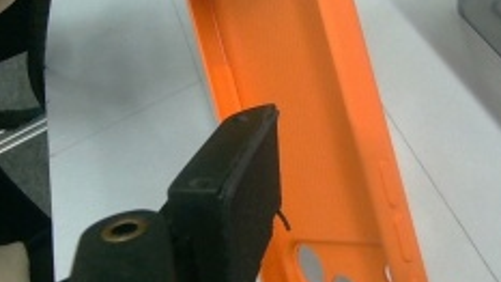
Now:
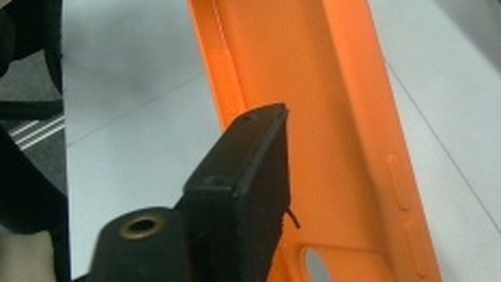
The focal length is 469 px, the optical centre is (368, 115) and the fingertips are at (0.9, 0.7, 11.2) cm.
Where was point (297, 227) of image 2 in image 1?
[287, 228]
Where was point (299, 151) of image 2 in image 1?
[292, 156]
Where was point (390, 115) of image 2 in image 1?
[380, 125]
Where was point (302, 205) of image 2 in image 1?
[294, 206]
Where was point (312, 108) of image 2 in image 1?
[308, 119]
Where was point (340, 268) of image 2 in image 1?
[333, 260]
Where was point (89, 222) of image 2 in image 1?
[73, 229]
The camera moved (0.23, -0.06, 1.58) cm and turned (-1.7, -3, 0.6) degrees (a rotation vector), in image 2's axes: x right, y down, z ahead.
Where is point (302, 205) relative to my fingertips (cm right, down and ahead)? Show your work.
Same point in image 1: (294, 206)
Lens distortion: small, but the parallax is too slight for a reliable depth
Estimated depth ≈ 14.7 cm
Right of the camera = (x − centre x) × depth ÷ focal length = (302 − 368) × 14.7 ÷ 469 = -2.1 cm
Down from the camera = (y − centre y) × depth ÷ focal length = (205 − 115) × 14.7 ÷ 469 = 2.8 cm
Offset = (right, down, depth) − fingertips = (-2.1, 2.8, 14.7) − (0.9, 0.7, 11.2) = (-3.0, 2.1, 3.5) cm
Is that point where the fingertips would close? no
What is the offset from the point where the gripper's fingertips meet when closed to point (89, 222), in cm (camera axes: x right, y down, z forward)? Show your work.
Same point in image 1: (73, 229)
Lens distortion: small
Without the rotation = (73, 229) rotated by (1.7, 3, -0.6) degrees = (109, 214)
Shift in x = 109 − 89 = 20 px
Pixels from centre = 109 − 368 = -259 px
Depth = (focal length × move right − pixels from centre × move ahead) ÷ shift = (469 × 0.23 − (-259) × 1.58) ÷ 20 = (107.87 − (-409.22)) ÷ 20 = 517.09 ÷ 20 = 25.9 cm
Right of the camera ≈ -15.6 cm
Down from the camera ≈ 6.0 cm
Offset = (right, down, depth) − fingertips = (-15.6, 6.0, 25.9) − (0.9, 0.7, 11.2) = (-16.5, 5.3, 14.7) cm
Is that point where the fingertips would close? no
